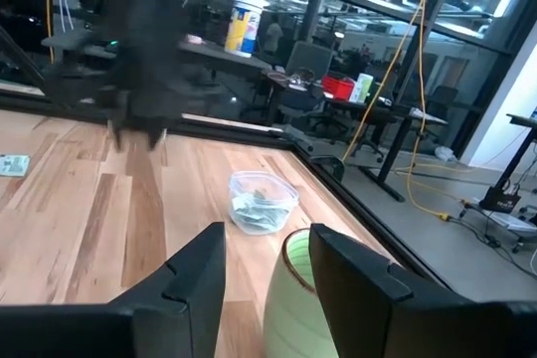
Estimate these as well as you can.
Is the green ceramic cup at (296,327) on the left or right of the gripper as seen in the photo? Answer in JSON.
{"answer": "right"}
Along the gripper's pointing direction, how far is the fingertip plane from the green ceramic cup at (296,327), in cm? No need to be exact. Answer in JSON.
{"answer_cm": 7}
